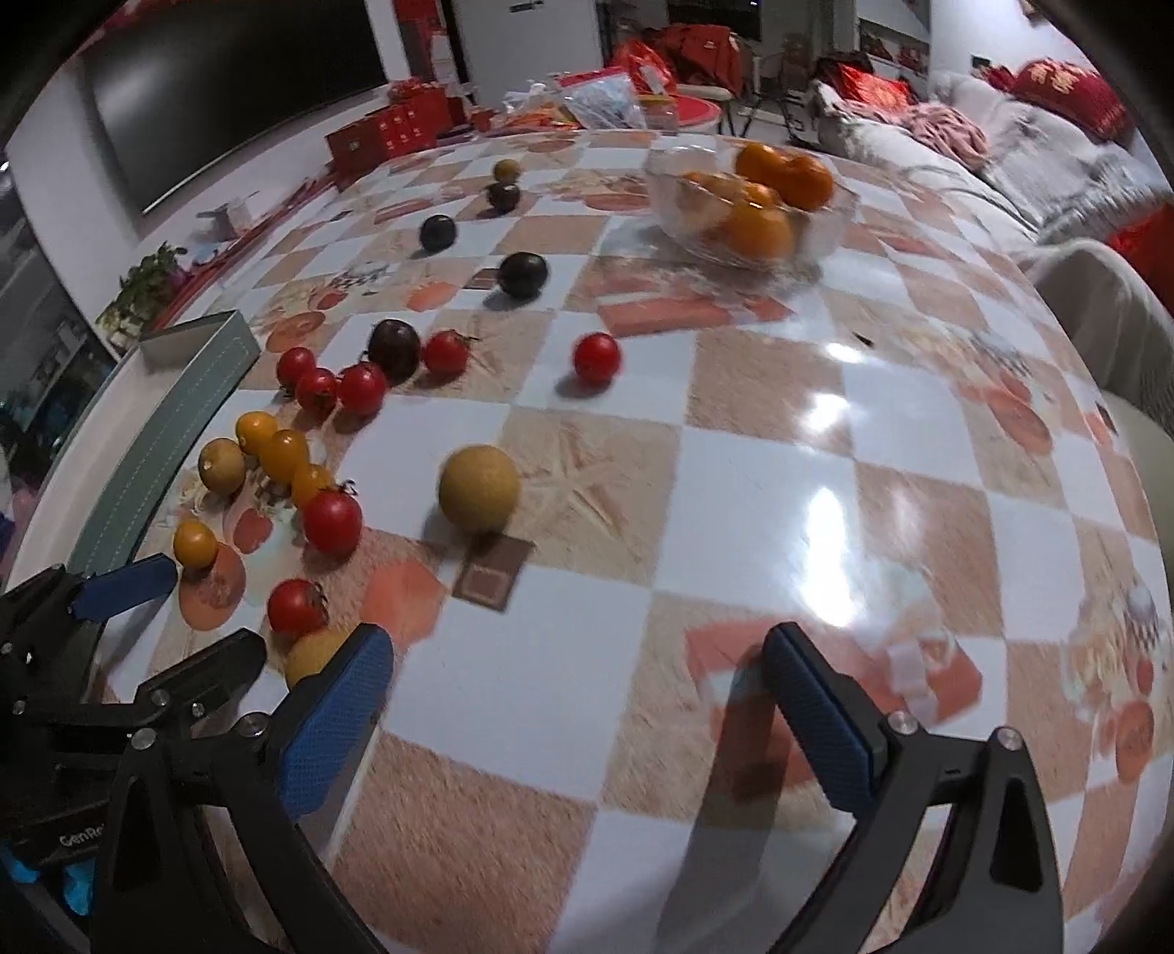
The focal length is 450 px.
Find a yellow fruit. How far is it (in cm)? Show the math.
Pixel: (478, 492)
Edges: (479, 445), (479, 533)
Apparent size = 533 - 445 = 88 px
True size: about 2.6 cm
Depth = focal length * true size / apparent size = 450 * 2.6 / 88 = 13.3 cm
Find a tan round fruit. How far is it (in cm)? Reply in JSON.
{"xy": [221, 459], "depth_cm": 15.2}
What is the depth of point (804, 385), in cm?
16.0
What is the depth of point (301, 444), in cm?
15.7
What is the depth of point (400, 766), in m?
0.10
